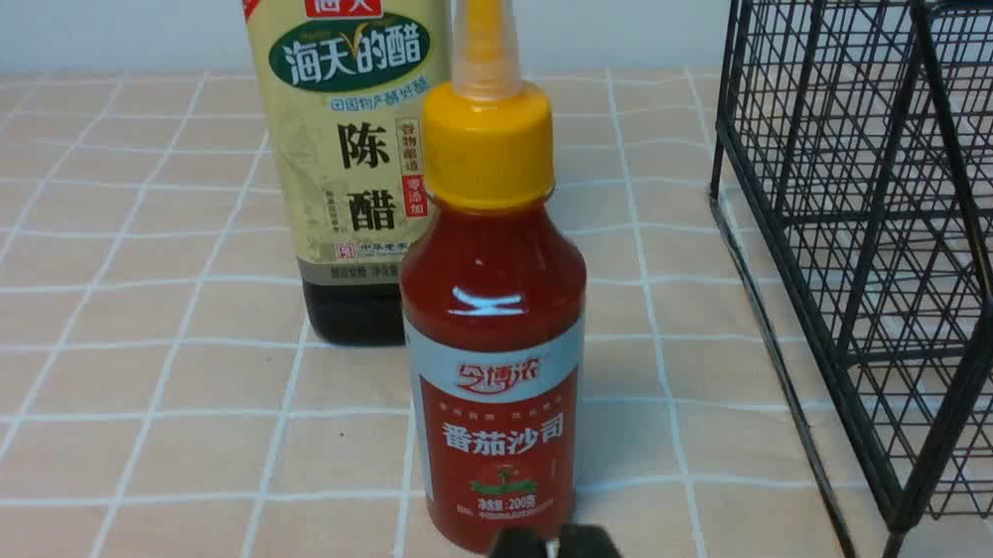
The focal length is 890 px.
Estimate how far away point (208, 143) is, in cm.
48.0
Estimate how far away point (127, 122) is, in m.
0.50
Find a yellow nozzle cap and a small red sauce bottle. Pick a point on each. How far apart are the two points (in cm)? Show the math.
Yellow nozzle cap: pixel (487, 110), depth ≈ 18.8 cm
Small red sauce bottle: pixel (492, 269), depth ≈ 20.8 cm
Difference in the image plane ≈ 3.1 cm
Depth difference = 20.8 - 18.8 = 2.0 cm
Total distance = √(difference in the image plane² + depth difference²) = √(3.1² + 2.0²) = 3.7 cm
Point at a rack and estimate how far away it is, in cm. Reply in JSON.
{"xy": [990, 152], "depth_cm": 48.1}
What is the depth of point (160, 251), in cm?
40.3
